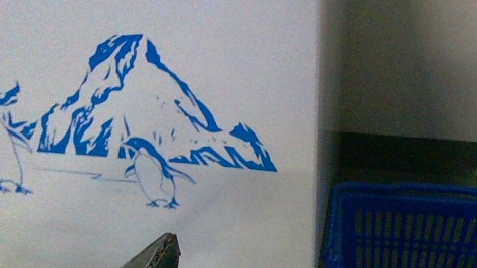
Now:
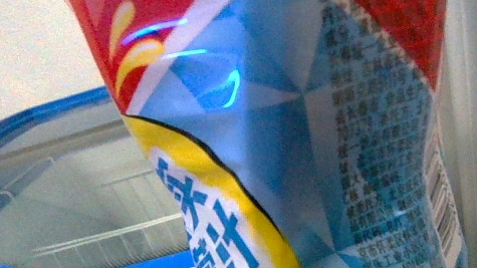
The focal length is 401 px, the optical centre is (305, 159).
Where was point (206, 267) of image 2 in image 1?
moved
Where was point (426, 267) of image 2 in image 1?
moved
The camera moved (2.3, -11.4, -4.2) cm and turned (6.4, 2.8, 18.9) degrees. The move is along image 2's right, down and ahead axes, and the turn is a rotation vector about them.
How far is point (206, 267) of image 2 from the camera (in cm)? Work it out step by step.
Match in image 1: it moved, so can't triangulate
Depth ≈ 6.5 cm
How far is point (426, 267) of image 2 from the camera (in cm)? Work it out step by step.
Match in image 1: it moved, so can't triangulate
Depth ≈ 6.6 cm
